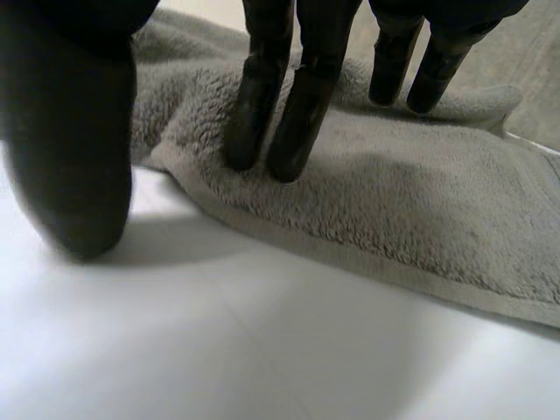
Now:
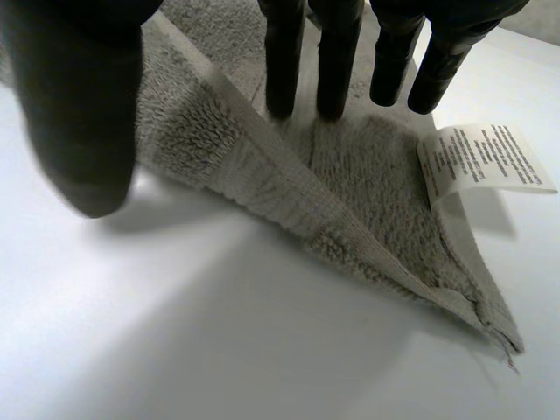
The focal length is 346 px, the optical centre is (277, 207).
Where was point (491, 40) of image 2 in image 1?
out of view
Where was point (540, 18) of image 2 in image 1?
out of view
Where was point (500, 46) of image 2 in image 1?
out of view
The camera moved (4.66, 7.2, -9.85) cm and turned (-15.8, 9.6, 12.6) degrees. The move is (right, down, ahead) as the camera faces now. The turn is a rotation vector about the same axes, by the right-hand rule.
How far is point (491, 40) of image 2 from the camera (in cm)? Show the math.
Same point in image 1: out of view, so can't triangulate
Depth by eye ~ 43.2 cm
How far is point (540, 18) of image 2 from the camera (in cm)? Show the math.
Same point in image 1: out of view, so can't triangulate
Depth by eye ~ 48.2 cm
